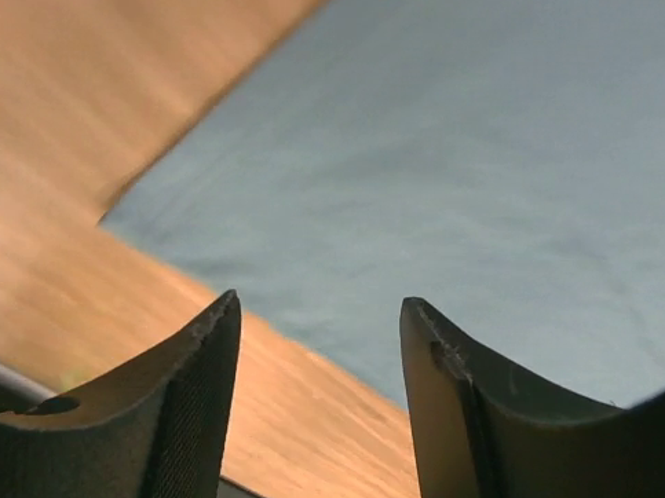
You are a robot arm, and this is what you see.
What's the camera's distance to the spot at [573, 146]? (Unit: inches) approx. 8.8 inches
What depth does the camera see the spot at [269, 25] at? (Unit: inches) approx. 7.0 inches
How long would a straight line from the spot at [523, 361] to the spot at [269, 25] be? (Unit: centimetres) approx. 23.6 centimetres
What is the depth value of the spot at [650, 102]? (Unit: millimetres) approx. 214 millimetres
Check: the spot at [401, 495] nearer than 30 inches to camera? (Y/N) Y
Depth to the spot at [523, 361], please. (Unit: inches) approx. 12.4 inches
